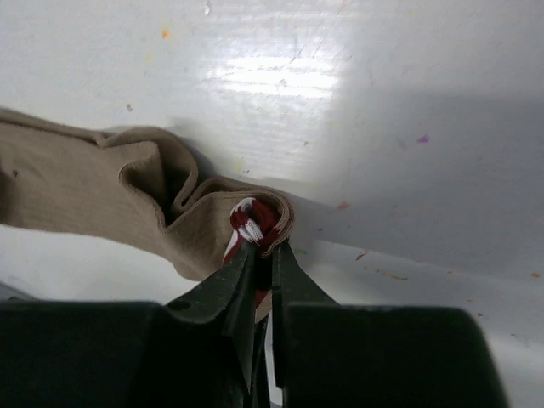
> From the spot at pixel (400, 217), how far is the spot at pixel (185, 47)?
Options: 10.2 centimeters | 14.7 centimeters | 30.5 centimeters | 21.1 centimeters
10.2 centimeters
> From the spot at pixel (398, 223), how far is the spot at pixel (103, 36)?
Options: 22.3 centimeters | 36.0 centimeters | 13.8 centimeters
13.8 centimeters
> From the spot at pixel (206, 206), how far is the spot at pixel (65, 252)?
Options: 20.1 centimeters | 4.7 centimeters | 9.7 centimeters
20.1 centimeters
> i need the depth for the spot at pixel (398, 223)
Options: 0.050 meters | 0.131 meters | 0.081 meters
0.131 meters
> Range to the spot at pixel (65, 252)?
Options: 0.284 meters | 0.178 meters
0.284 meters
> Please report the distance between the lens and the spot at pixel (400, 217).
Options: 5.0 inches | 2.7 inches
5.0 inches
